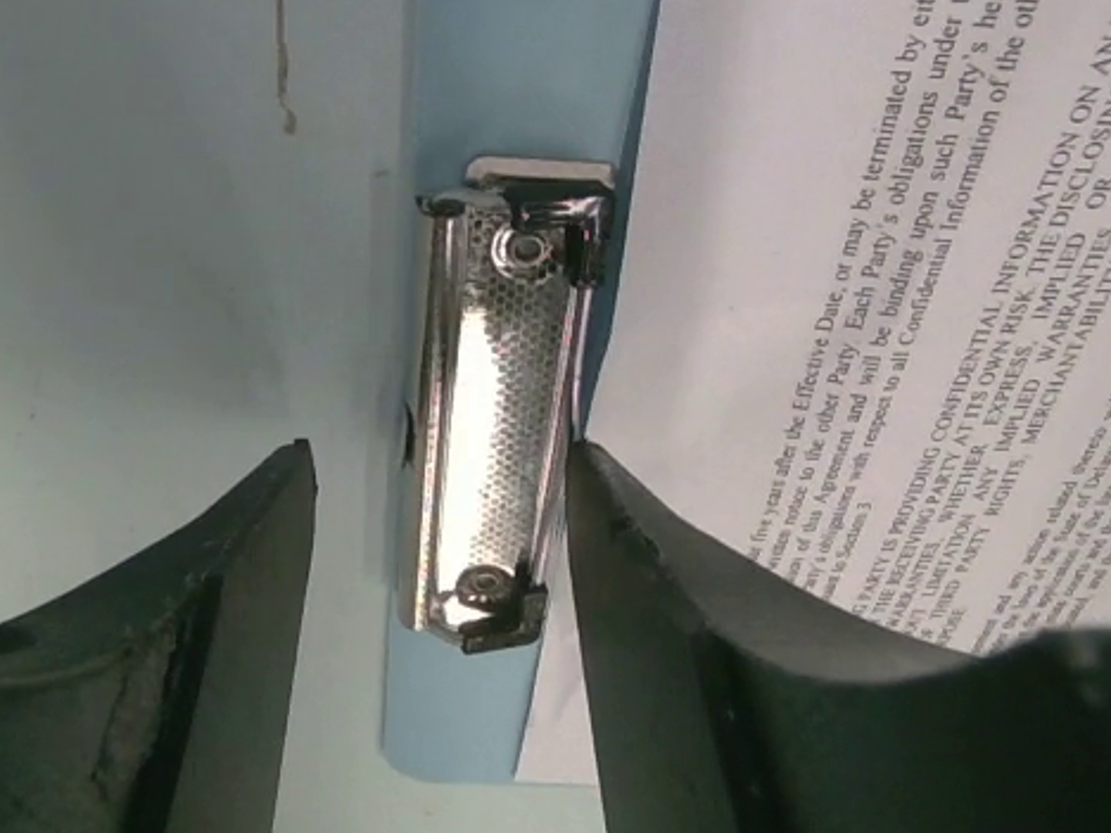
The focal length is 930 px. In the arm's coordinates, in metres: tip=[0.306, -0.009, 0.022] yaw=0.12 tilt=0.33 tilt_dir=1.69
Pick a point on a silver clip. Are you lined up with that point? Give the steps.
Silver clip: pixel (516, 243)
Spot straight below the gripper: (436, 418)
Offset right in the image ~ 0.012 m
Offset up in the image ~ 0.034 m
Image right, in the arm's axes = (cos(yaw), sin(yaw)) = (cos(0.12), sin(0.12)) = (0.993, 0.120)
Image up, in the arm's axes = (-sin(yaw), cos(yaw)) = (-0.120, 0.993)
Move = offset right * image right + offset up * image up = 0.012 * (0.993, 0.120) + 0.034 * (-0.120, 0.993) = (0.008, 0.035) m
Goal = tip + move = (0.306, -0.009) + (0.008, 0.035) = (0.314, 0.026) m
Distance to move = sqrt(0.008**2 + 0.035**2) = 0.036 m
Lined up (within 0.02 m)? 0.036 >= 0.02, so no
